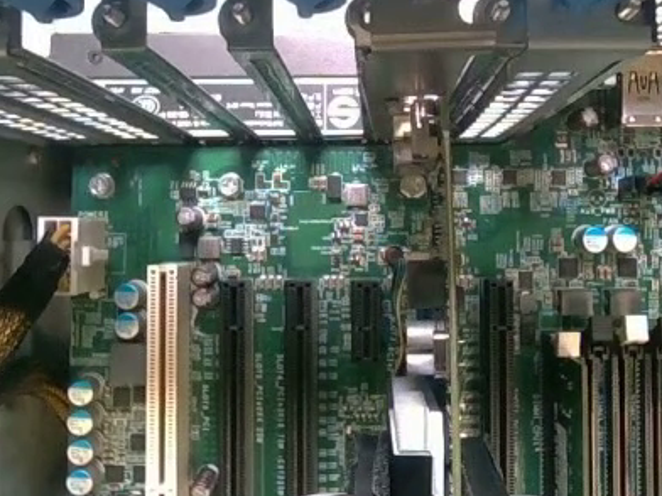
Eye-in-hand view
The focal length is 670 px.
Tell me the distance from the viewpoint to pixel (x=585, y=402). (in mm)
About 200 mm
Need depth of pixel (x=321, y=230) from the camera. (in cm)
About 21 cm
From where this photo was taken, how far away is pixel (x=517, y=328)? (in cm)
About 21 cm
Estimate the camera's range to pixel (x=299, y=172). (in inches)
About 8 in
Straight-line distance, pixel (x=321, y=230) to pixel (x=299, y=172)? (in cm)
About 2 cm
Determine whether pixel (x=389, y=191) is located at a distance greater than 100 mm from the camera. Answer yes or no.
Yes
